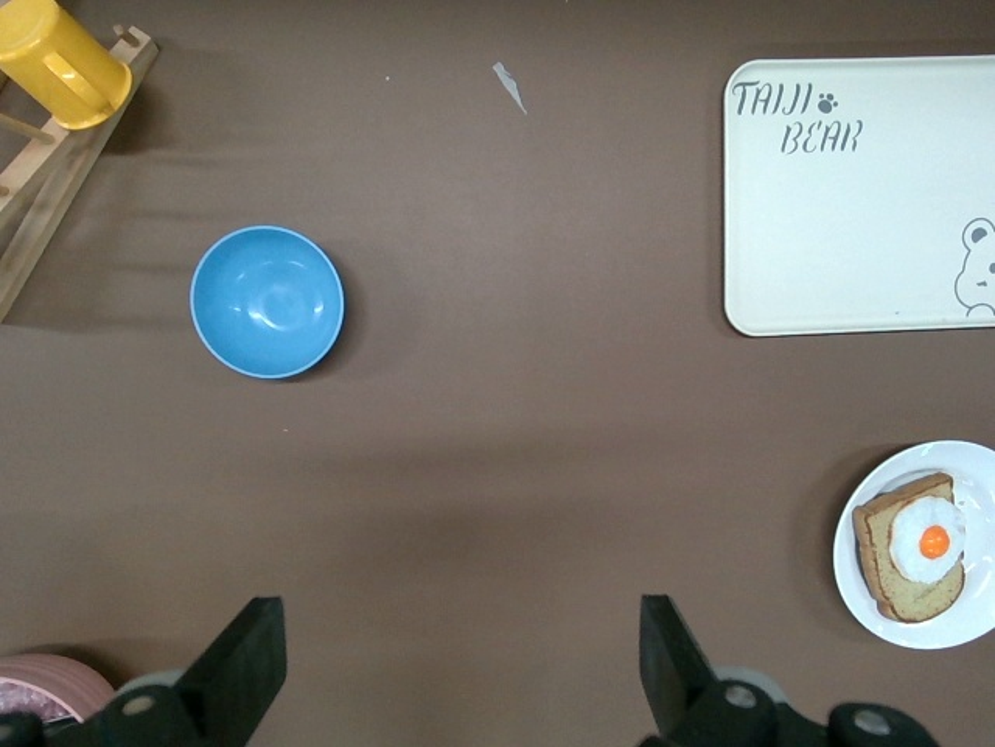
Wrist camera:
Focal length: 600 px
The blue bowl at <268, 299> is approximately 13.3 cm in width.
